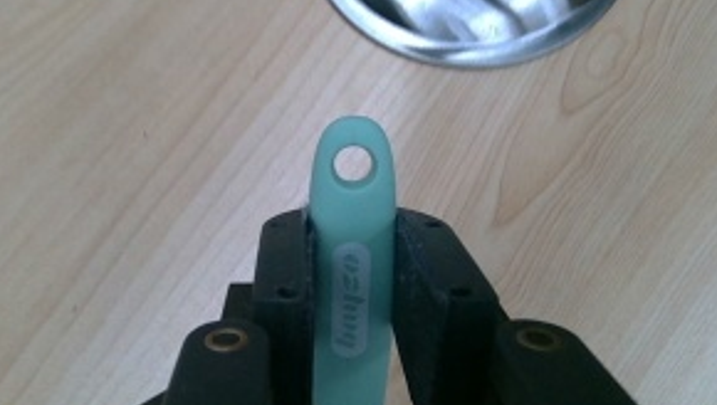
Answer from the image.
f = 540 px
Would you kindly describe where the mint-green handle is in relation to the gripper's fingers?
The mint-green handle is held between the two black gripper fingers.
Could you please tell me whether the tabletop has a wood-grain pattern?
Yes, it does.
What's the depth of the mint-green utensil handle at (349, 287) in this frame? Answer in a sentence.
The depth at the mint-green utensil handle at (349, 287) is 10.6 cm.
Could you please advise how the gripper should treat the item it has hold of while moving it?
Keep a firm, steady grip on both sides so that it doesn't slip or twist.
